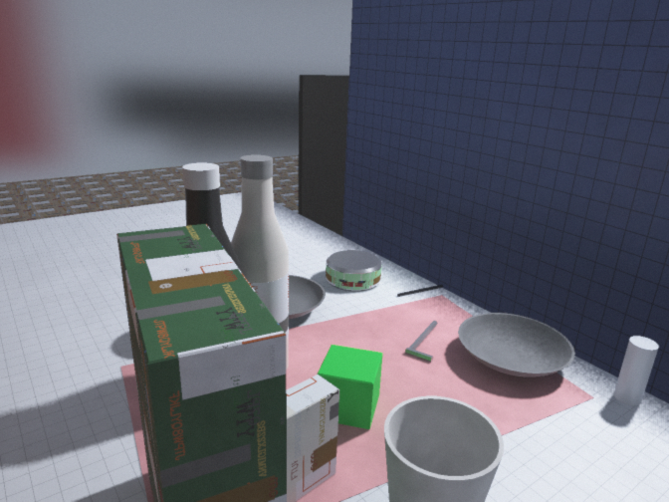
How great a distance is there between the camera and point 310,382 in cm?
39.9

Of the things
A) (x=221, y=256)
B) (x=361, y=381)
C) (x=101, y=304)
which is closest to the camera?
(x=221, y=256)

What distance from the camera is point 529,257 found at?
962 mm

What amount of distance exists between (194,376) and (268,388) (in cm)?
3.7

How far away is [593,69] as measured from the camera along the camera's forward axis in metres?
0.797

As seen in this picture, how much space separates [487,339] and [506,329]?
0.033 meters

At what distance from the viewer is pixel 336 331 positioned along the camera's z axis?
0.639 meters

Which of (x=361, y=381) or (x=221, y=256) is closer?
(x=221, y=256)

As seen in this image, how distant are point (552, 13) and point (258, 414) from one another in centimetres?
85.9

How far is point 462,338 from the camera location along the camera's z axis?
59.0 cm

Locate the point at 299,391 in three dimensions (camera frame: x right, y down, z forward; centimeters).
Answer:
(-2.7, 10.8, 38.9)

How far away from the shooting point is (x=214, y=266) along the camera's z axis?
29.9 cm

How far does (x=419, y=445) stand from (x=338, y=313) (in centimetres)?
31.4

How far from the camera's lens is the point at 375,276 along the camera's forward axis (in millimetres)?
749

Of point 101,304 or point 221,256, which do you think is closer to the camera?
point 221,256

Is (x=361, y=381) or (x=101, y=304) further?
(x=101, y=304)

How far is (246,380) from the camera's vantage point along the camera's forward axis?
0.762ft

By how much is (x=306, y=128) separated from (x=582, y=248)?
1935 millimetres

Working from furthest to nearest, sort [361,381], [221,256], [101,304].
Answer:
1. [101,304]
2. [361,381]
3. [221,256]

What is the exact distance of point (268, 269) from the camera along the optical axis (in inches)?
19.48

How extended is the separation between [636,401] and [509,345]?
145 millimetres

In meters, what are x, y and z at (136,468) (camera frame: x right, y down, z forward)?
(-0.164, 0.181, 0.427)

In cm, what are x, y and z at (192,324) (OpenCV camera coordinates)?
(-6.6, 3.4, 23.7)
